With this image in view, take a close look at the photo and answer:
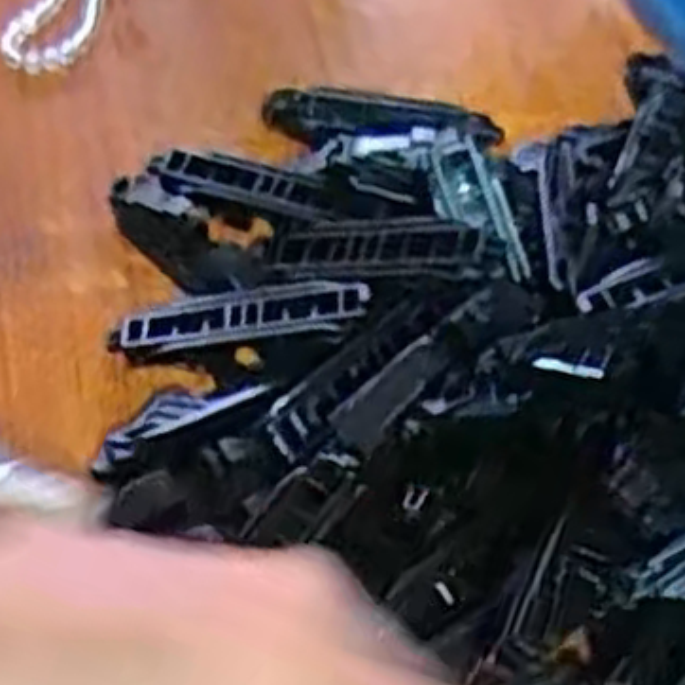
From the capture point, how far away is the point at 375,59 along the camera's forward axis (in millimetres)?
511

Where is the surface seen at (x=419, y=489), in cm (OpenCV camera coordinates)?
(2.1, 4.0, 35.5)

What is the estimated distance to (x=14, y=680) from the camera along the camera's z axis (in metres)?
0.230

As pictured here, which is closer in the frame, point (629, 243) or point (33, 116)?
point (629, 243)

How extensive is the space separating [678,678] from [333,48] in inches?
10.98

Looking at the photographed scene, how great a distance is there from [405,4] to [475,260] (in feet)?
0.573

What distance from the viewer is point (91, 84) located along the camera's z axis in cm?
47.3

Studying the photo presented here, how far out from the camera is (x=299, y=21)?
0.506m

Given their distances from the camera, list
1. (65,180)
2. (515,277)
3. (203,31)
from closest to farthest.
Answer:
(515,277) < (65,180) < (203,31)

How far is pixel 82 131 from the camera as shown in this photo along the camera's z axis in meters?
0.456

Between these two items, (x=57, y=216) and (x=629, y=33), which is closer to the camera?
(x=57, y=216)

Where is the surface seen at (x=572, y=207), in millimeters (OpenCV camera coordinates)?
(69, -40, 416)

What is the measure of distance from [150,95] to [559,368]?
198 mm

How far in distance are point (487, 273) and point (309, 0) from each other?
178mm

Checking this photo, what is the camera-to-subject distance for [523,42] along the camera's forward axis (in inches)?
20.41

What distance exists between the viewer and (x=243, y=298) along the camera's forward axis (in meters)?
0.391

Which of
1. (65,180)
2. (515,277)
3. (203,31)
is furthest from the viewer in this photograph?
(203,31)

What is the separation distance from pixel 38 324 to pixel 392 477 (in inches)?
5.02

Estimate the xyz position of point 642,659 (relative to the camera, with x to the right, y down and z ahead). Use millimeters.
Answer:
(78, 83, 341)

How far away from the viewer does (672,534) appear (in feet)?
1.123

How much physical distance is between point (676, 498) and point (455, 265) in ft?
0.309

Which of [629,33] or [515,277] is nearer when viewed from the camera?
[515,277]

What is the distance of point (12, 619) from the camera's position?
0.759 ft
